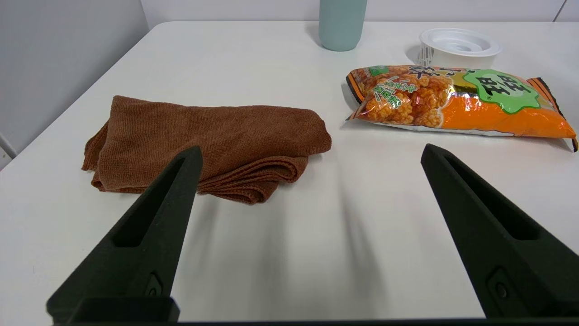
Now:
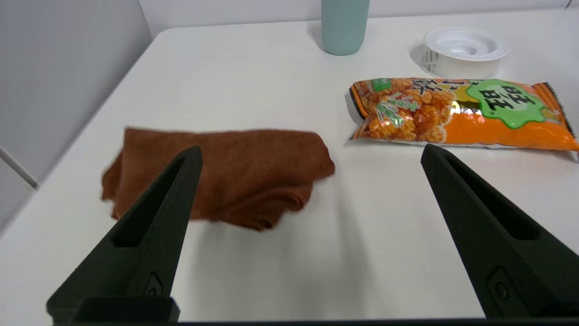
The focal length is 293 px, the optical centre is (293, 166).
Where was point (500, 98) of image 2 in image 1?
[497, 85]
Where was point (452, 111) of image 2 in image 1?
[449, 95]
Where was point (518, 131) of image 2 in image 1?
[515, 117]
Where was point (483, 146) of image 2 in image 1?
[479, 134]
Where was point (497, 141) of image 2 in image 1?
[494, 127]
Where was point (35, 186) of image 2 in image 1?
[13, 157]
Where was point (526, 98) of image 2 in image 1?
[522, 87]
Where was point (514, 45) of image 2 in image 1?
[506, 49]
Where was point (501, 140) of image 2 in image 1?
[498, 126]
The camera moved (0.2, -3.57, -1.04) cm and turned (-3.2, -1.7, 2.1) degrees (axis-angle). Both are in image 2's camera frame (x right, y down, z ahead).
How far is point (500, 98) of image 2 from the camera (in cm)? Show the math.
In image 1: (497, 85)
Lens distortion: small
With the camera's turn undone = (497, 85) rotated by (3.2, 1.7, -2.1) degrees = (511, 57)
Disparity in y = 57 - 98 = -41 px
Pixels from centre = 57 - 166 = -109 px
Depth = (focal length * move down - pixels from centre * move ahead) / disparity = (293 * (-3.57) - (-109) * (-1.04)) / (-41) = (-1046.01 - 113.36) / (-41) = -1159.37 / (-41) = 28.3 cm
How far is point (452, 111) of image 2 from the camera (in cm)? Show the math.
In image 1: (449, 95)
Lens distortion: small
With the camera's turn undone = (449, 95) rotated by (3.2, 1.7, -2.1) degrees = (460, 70)
Disparity in y = 70 - 111 = -41 px
Pixels from centre = 70 - 166 = -96 px
Depth = (focal length * move down - pixels from centre * move ahead) / disparity = (293 * (-3.57) - (-96) * (-1.04)) / (-41) = (-1046.01 - 99.84) / (-41) = -1145.85 / (-41) = 27.9 cm
